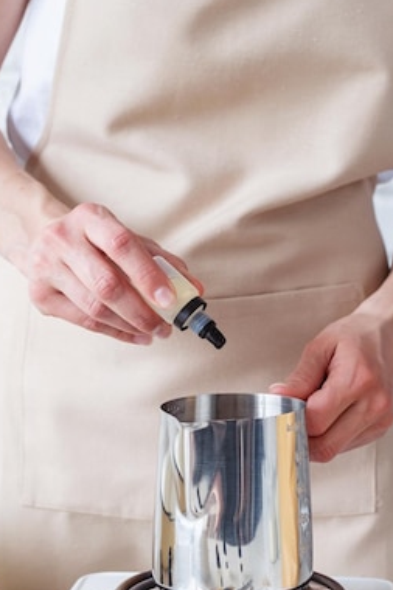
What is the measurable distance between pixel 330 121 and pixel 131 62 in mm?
195

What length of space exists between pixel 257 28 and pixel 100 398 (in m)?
0.38

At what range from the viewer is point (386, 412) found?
3.46 feet

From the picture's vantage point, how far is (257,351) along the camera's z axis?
47.1 inches

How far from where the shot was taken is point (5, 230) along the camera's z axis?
1.13 meters

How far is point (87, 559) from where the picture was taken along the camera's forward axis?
118cm

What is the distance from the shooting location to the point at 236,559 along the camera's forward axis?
772 millimetres

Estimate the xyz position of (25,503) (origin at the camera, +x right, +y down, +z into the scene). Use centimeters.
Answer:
(-16, 20, 120)

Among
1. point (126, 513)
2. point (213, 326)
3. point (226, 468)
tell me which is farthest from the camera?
point (126, 513)

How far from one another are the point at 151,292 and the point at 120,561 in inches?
13.8

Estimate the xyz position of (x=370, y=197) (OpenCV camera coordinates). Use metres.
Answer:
(0.18, -0.10, 1.28)

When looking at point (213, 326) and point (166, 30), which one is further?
point (166, 30)

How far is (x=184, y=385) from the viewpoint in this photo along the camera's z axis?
1.18 meters

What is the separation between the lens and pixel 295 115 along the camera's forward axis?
1.20m

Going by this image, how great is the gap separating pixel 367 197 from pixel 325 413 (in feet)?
1.18

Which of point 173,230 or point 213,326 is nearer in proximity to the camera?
point 213,326

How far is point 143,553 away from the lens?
1.18 meters

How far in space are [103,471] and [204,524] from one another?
0.42 m

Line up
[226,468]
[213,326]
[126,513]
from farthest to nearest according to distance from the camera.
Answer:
[126,513]
[213,326]
[226,468]

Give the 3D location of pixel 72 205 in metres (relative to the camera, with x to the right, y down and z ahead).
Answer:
(-0.12, -0.09, 1.23)

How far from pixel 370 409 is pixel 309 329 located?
19 cm

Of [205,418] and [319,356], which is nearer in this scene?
[205,418]

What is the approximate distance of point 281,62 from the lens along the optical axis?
3.91 feet
